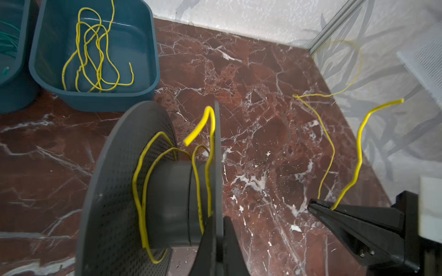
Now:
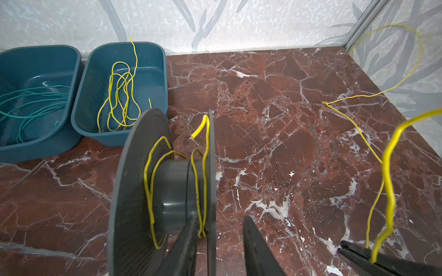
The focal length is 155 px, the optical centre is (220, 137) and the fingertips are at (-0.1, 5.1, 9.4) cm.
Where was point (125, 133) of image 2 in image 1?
[101, 98]
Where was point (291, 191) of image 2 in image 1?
[267, 168]
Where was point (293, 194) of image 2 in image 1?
[269, 170]
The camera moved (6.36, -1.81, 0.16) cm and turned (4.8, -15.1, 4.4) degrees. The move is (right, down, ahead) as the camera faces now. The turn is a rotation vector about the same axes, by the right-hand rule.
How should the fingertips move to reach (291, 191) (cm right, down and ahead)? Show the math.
Match in image 1: (267, 168)
Lens distortion: small
Without the rotation = (267, 168) rotated by (-4.8, 15.1, -4.4) degrees = (322, 181)
Parallax in x = 322 − 291 = 31 px
Pixels from centre = 322 − 220 = 102 px
Depth = (focal length × move right − pixels from centre × move ahead) / parallax = (155 × 6.36 − 102 × 0.16) / 31 = (985.8 − 16.32) / 31 = 969.48 / 31 = 31.3 cm
Right of the camera ≈ 14.3 cm
Down from the camera ≈ 10.2 cm
From the fingertips = (right, down, depth) − fingertips = (14.3, 10.2, 31.3) − (-0.1, 5.1, 9.4) = (14.4, 5.1, 21.9) cm
Between the fingers? no
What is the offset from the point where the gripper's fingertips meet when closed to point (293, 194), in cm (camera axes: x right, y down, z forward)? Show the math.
Match in image 1: (269, 170)
Lens distortion: small
Without the rotation = (269, 170) rotated by (-4.8, 15.1, -4.4) degrees = (325, 183)
Parallax in x = 325 − 293 = 32 px
Pixels from centre = 325 − 220 = 105 px
Depth = (focal length × move right − pixels from centre × move ahead) / parallax = (155 × 6.36 − 105 × 0.16) / 32 = (985.8 − 16.8) / 32 = 969 / 32 = 30.3 cm
Right of the camera ≈ 14.3 cm
Down from the camera ≈ 10.4 cm
From the fingertips = (right, down, depth) − fingertips = (14.3, 10.4, 30.3) − (-0.1, 5.1, 9.4) = (14.4, 5.3, 20.9) cm
Between the fingers? no
